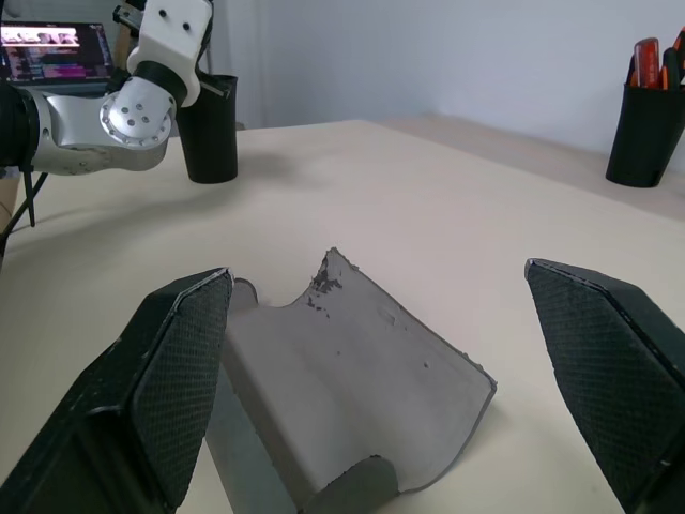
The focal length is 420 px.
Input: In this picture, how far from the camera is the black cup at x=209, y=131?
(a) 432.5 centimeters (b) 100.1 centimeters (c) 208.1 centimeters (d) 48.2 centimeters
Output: d
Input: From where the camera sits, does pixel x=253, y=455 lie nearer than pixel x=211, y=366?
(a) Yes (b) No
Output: b
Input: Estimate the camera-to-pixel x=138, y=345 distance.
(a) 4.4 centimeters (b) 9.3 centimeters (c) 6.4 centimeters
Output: c
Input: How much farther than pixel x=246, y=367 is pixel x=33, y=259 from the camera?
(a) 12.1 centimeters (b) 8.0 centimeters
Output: a
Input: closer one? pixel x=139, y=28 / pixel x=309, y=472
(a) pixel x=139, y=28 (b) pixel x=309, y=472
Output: b
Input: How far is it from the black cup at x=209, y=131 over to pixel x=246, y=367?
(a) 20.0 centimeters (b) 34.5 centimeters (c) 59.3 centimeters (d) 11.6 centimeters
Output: b
